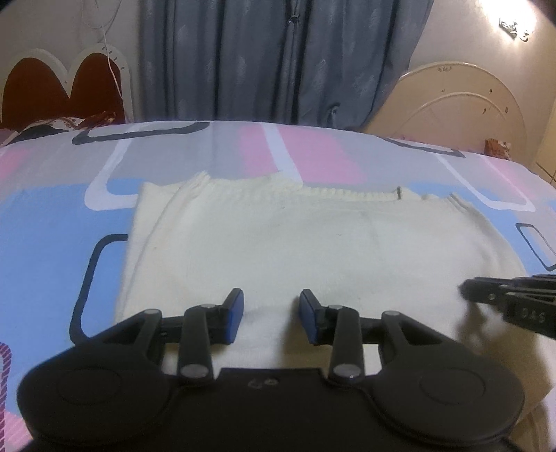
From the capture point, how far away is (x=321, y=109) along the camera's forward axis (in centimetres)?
110.8

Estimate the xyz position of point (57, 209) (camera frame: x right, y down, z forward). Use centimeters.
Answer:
(-23.6, -2.9, 21.0)

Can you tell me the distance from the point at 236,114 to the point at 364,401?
1266 millimetres

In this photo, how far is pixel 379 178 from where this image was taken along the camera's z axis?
1.038 ft

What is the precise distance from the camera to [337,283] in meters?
0.183

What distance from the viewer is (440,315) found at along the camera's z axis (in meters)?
0.165

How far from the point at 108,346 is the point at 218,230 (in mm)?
154

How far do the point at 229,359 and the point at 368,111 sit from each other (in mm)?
1282

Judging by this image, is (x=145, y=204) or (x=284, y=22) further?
(x=284, y=22)

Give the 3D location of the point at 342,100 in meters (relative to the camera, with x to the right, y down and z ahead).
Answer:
(0.335, -0.643, 1.076)

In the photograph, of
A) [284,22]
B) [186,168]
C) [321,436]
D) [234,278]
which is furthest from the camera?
[284,22]

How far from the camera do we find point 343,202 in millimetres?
261

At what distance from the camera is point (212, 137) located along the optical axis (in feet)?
1.148

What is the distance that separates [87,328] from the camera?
0.445ft

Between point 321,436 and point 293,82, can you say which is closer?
point 321,436

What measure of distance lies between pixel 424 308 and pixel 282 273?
11.5cm

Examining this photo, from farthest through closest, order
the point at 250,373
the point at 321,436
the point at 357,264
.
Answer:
the point at 357,264, the point at 250,373, the point at 321,436

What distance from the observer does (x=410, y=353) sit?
6.3 centimetres

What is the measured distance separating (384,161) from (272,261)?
0.893ft

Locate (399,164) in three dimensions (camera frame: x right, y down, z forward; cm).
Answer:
(20.0, -11.3, 36.1)

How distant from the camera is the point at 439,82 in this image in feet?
3.485

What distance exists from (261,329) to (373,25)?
1.348m
